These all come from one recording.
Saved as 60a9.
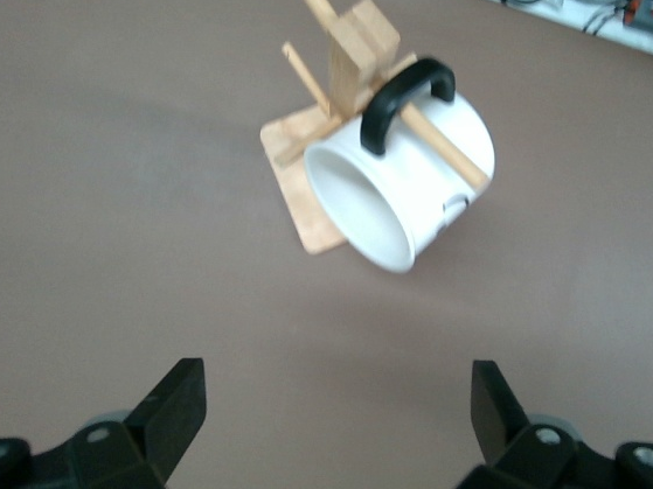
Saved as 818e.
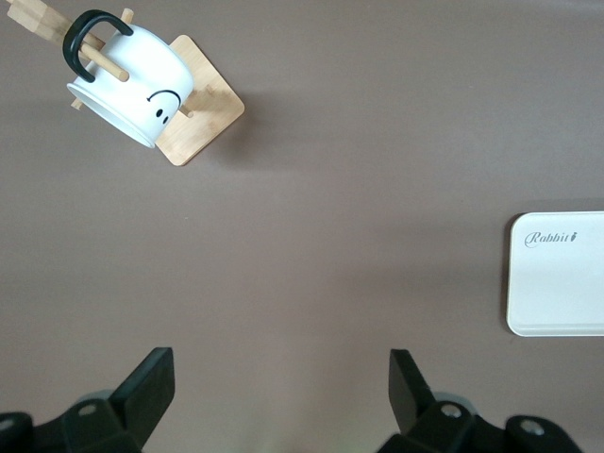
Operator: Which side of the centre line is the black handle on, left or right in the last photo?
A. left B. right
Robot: A. left
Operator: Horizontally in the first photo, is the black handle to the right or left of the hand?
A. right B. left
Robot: A. right
